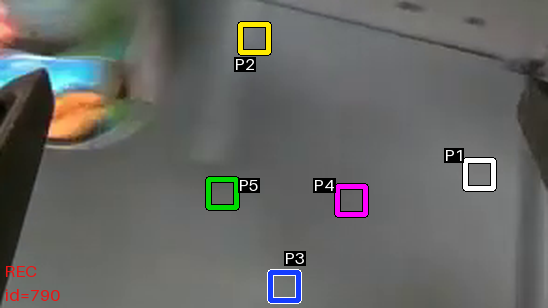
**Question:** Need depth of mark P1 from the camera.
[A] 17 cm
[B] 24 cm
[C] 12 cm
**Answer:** B

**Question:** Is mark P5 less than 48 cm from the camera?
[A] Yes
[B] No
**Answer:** A

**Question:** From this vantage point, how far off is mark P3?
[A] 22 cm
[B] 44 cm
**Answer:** A

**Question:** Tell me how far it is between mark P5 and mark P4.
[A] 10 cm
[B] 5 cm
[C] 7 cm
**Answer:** B

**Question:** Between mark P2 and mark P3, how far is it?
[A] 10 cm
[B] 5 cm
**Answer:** A

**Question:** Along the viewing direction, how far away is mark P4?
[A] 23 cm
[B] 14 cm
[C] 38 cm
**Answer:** A

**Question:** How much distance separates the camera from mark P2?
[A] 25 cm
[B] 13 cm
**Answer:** A

